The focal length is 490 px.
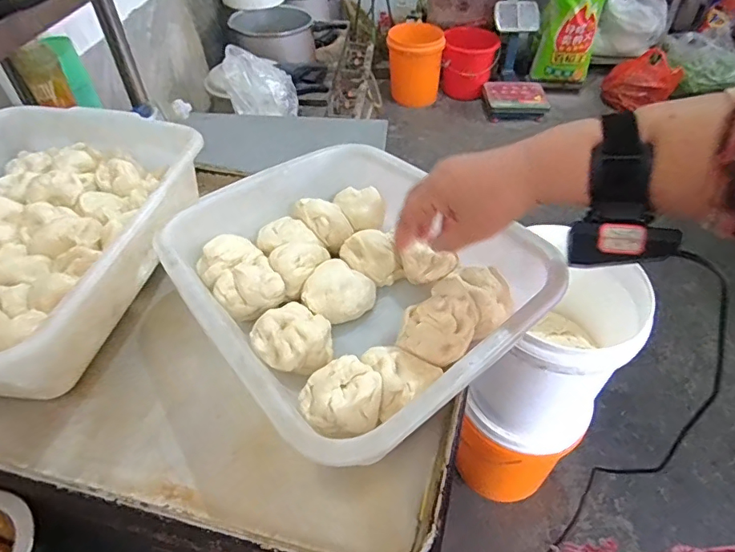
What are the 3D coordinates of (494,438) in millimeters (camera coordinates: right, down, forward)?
(278, 352, 1035)

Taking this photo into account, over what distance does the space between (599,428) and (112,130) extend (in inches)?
56.10

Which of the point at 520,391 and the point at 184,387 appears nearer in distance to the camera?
the point at 184,387

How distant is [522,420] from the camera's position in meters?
1.003

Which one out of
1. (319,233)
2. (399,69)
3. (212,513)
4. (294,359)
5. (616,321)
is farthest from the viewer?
(399,69)

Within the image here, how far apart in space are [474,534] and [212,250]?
3.564ft

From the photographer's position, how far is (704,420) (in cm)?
138.1

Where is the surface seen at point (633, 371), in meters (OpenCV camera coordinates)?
(0.877, 0.315, 1.532)

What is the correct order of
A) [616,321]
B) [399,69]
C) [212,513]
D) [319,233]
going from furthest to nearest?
[399,69] > [616,321] > [319,233] > [212,513]

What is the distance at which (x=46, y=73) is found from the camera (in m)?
0.976

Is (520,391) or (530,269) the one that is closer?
(530,269)

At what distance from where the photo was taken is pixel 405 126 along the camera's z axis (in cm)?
252.5

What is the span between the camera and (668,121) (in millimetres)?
285

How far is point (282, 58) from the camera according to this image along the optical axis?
197.3 centimetres

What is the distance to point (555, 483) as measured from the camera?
1306mm

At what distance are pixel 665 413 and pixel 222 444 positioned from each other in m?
1.507

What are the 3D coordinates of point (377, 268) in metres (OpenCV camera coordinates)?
(0.011, -0.008, 0.501)

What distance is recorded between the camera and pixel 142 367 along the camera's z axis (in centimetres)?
47.8

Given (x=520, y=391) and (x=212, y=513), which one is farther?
(x=520, y=391)

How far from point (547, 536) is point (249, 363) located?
3.952 ft

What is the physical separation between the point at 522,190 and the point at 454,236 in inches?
2.59

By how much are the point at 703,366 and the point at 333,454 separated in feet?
5.658

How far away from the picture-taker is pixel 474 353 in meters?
0.332
